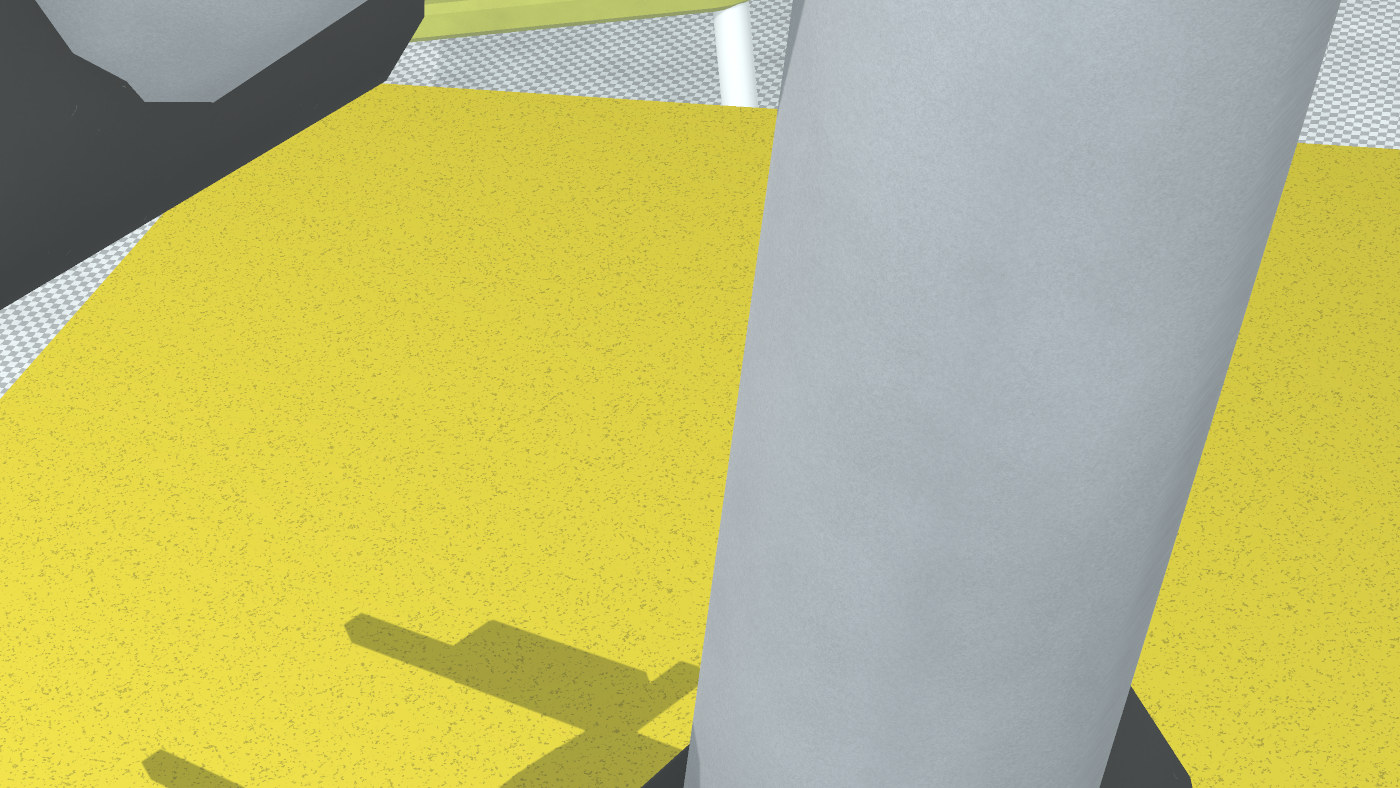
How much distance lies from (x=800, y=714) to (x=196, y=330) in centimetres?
63.2

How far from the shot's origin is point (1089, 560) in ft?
1.348

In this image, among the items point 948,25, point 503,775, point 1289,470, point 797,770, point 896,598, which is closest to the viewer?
point 948,25

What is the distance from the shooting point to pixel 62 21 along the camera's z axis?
0.427m

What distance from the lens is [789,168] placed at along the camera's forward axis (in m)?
0.388

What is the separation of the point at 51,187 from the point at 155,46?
0.030 metres

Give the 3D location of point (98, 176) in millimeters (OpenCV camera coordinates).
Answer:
(-101, -36, 446)

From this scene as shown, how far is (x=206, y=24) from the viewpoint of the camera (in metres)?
0.423

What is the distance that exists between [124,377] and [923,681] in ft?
2.100

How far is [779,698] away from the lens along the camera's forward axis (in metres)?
0.444

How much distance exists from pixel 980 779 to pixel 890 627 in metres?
0.039

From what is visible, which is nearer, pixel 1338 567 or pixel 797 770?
pixel 797 770

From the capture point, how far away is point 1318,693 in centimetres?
80.2

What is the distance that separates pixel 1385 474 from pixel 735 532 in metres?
0.499

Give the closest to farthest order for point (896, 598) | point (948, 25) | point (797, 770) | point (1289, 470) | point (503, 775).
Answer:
point (948, 25), point (896, 598), point (797, 770), point (503, 775), point (1289, 470)

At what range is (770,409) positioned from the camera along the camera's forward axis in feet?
1.356

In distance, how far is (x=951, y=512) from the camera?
399 millimetres

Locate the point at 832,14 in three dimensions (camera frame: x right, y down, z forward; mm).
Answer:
(18, -52, 362)

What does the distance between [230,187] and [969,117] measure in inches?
31.81

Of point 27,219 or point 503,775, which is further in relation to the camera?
point 503,775

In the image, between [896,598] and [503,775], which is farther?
[503,775]

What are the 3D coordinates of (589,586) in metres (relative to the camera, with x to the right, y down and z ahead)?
(-0.036, 0.063, 0.878)

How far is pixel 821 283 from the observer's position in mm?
387
